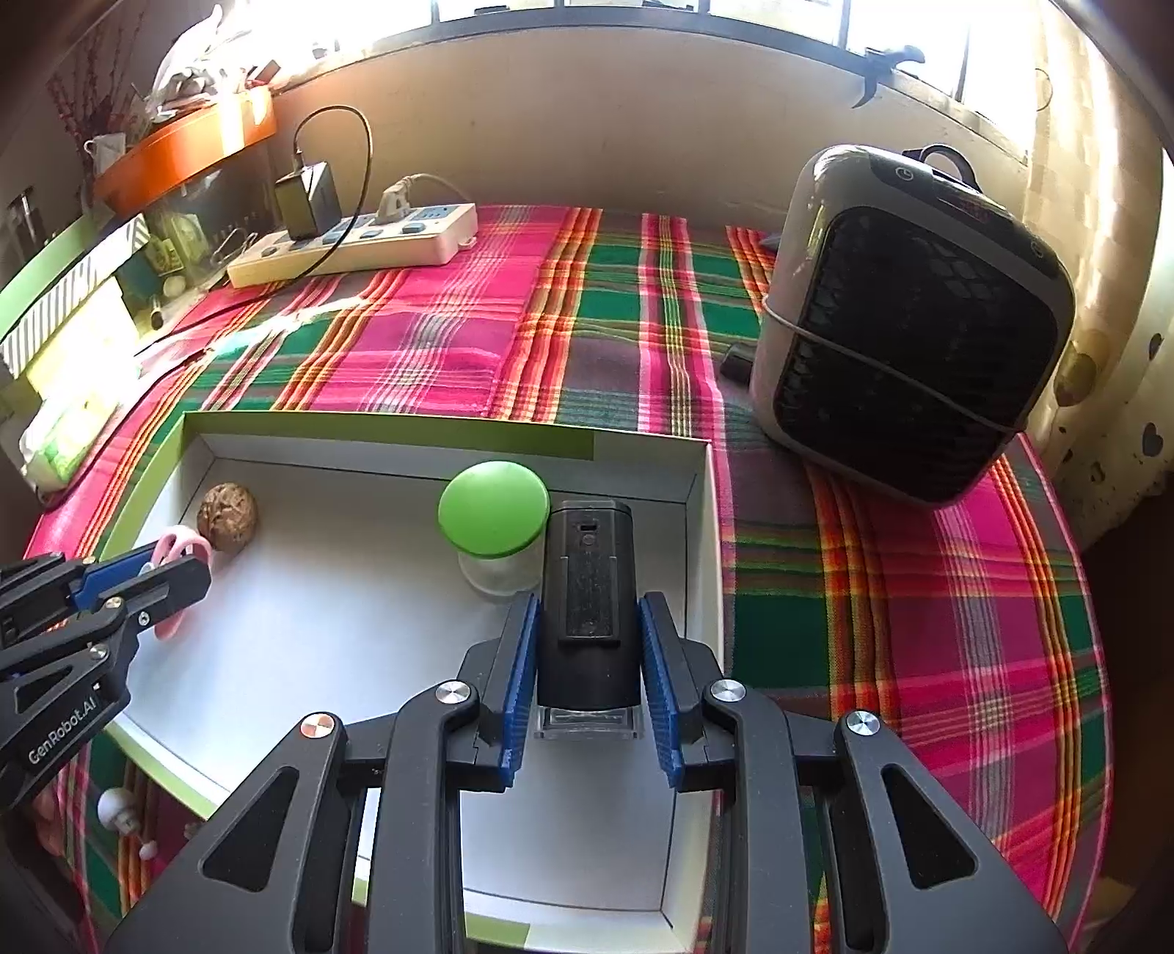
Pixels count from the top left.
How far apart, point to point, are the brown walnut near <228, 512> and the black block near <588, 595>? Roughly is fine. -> About 15 centimeters, straight-line.
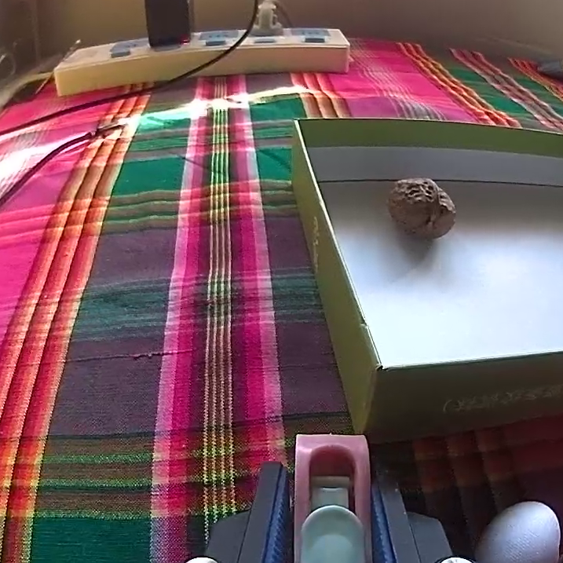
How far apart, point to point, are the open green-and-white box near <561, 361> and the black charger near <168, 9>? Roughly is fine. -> About 40 centimeters, straight-line.
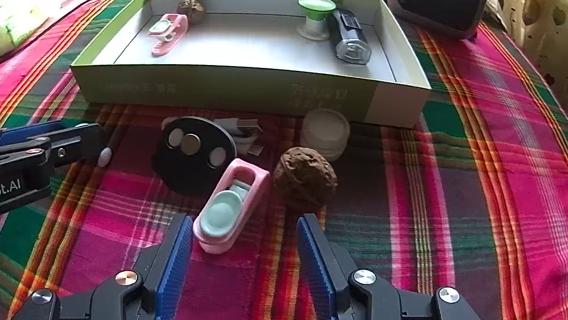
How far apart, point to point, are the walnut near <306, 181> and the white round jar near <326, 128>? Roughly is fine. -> About 4 centimeters, straight-line.
